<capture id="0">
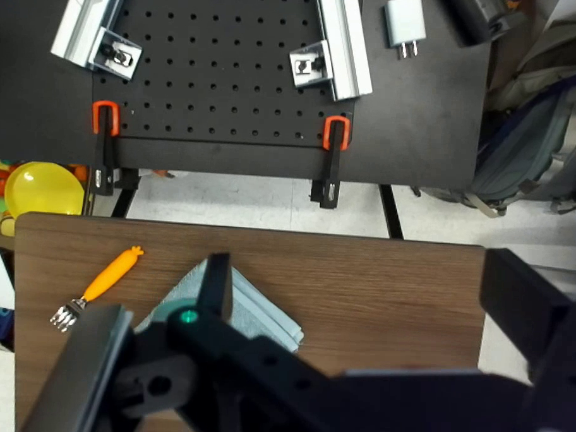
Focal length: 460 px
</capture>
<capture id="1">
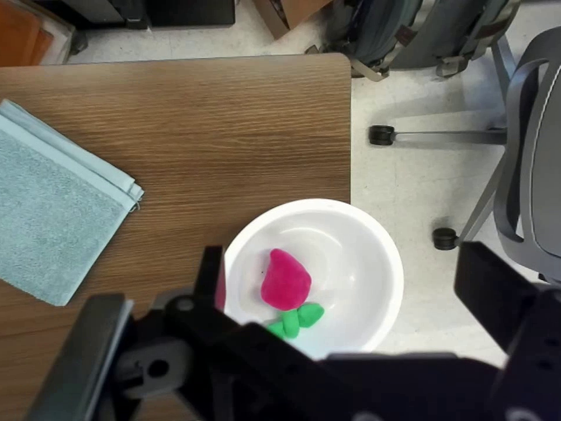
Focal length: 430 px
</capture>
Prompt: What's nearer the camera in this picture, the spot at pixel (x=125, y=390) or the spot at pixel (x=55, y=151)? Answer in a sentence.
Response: The spot at pixel (x=125, y=390) is in front.

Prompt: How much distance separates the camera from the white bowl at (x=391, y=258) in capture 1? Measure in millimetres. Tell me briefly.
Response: 460mm.

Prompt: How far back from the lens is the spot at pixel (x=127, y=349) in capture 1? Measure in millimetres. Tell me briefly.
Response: About 105mm from the camera.

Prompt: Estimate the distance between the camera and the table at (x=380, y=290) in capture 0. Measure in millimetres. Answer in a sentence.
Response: The table at (x=380, y=290) in capture 0 sits about 626mm away.

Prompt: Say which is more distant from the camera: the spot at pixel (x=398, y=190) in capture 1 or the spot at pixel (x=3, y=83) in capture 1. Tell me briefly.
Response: The spot at pixel (x=398, y=190) in capture 1, by depth.

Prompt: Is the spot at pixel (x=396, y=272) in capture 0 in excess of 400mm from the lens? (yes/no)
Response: Yes.

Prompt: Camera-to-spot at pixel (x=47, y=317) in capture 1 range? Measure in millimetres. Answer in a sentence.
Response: It's about 494mm away.

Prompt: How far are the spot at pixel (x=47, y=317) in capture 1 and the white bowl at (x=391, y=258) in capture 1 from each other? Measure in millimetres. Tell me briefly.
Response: approx 400mm

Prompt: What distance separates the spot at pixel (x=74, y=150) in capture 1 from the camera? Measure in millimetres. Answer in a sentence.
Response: It's 435mm away.

